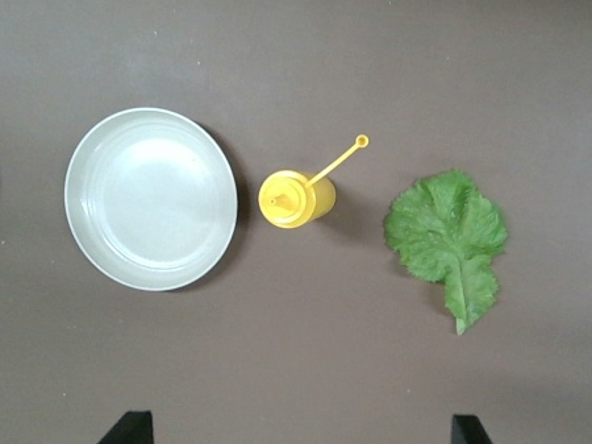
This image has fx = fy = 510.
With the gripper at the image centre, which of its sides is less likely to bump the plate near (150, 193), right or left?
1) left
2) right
2)
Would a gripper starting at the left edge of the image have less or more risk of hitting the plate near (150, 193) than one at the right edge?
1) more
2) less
1)
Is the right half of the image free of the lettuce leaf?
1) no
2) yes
1)
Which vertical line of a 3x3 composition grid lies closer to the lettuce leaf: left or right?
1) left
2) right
2)
